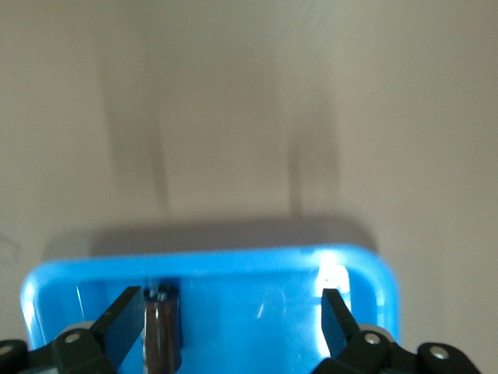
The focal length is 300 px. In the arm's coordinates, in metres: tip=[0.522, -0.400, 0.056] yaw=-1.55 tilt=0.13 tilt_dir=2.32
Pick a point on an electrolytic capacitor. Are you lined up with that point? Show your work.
Electrolytic capacitor: pixel (161, 330)
Where the gripper would land: (245, 258)
Gap right in the picture ≈ -0.060 m
Gap up in the picture ≈ -0.046 m
Picture right, in the arm's axes = (cos(yaw), sin(yaw)) = (cos(-1.55), sin(-1.55)) = (0.021, -1.000)
Picture up, in the arm's axes = (-sin(yaw), cos(yaw)) = (1.000, 0.021)
Move = gap right · picture right + gap up · picture up = -0.060 · (0.021, -1.000) + (-0.046) · (1.000, 0.021) = (-0.047, 0.059) m
Goal = tip + move = (0.522, -0.400) + (-0.047, 0.059) = (0.475, -0.341) m
Distance to move = √((-0.047)² + 0.059²) = 0.075 m
Lined up (within 0.02 m)? 0.075 ≥ 0.02, so no
